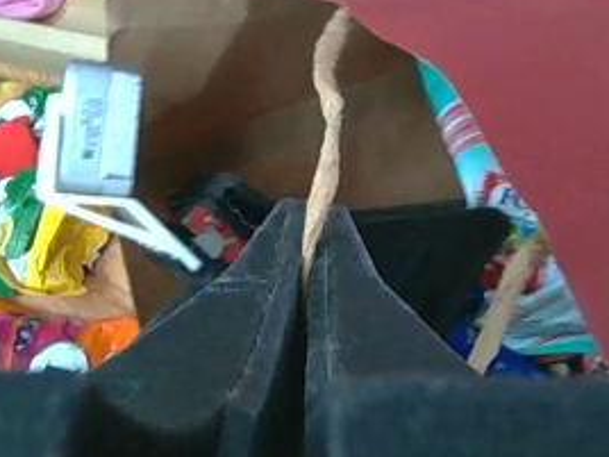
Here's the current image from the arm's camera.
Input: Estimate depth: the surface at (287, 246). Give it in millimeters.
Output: Approximately 122 millimeters.
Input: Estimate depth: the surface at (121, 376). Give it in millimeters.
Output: Approximately 81 millimeters.
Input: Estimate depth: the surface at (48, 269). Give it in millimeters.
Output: Approximately 522 millimeters.
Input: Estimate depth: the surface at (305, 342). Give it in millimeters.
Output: Approximately 96 millimeters.
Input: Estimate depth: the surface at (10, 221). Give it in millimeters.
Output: Approximately 557 millimeters.
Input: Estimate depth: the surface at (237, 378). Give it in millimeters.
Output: Approximately 80 millimeters.
